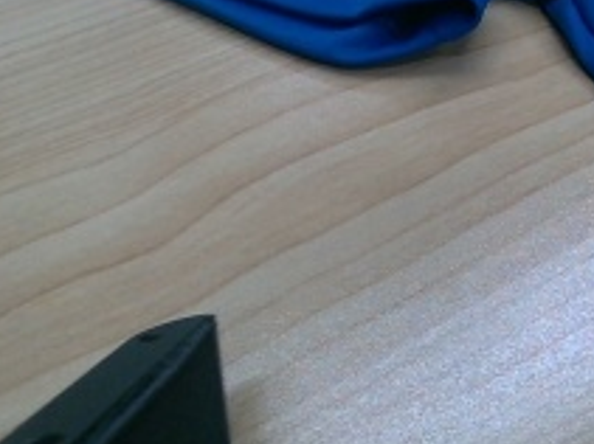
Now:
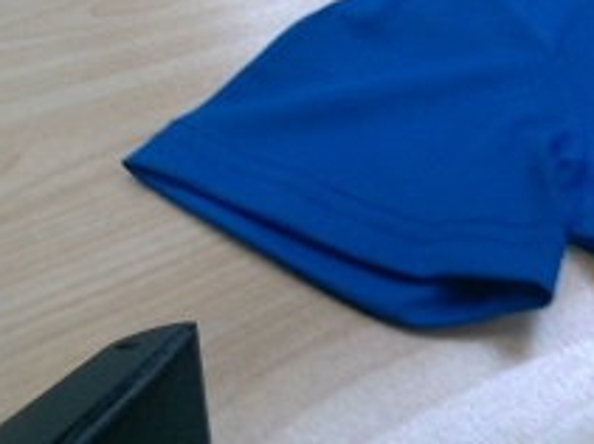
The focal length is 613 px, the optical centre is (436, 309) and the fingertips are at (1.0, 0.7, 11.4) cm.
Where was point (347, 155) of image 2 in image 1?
out of view
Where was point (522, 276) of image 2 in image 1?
out of view
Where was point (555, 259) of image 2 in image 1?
out of view
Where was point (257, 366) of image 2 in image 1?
[188, 103]
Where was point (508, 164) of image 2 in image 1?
out of view
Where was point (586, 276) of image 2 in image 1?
[526, 27]
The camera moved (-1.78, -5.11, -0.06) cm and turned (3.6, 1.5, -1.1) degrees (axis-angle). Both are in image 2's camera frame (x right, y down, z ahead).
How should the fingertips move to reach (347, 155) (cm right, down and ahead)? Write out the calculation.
Same point in image 1: out of view, so can't triangulate
Depth ≈ 17.0 cm
Right of the camera = (x - centre x) × depth / focal length = (347 - 436) × 17.0 / 613 = -2.5 cm
Down from the camera = (y - centre y) × depth / focal length = (155 - 309) × 17.0 / 613 = -4.3 cm
From the fingertips = (right, down, depth) - fingertips = (-2.5, -4.3, 17.0) - (1.0, 0.7, 11.4) = (-3.5, -5.0, 5.6) cm
Would the fingertips close on that exact spot? no
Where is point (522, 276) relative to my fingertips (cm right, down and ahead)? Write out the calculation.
Same point in image 1: out of view, so can't triangulate
Depth ≈ 14.2 cm
Right of the camera = (x - centre x) × depth / focal length = (522 - 436) × 14.2 / 613 = 2.0 cm
Down from the camera = (y - centre y) × depth / focal length = (276 - 309) × 14.2 / 613 = -0.8 cm
From the fingertips = (right, down, depth) - fingertips = (2.0, -0.8, 14.2) - (1.0, 0.7, 11.4) = (1.0, -1.5, 2.8) cm
Would the fingertips close on that exact spot? no
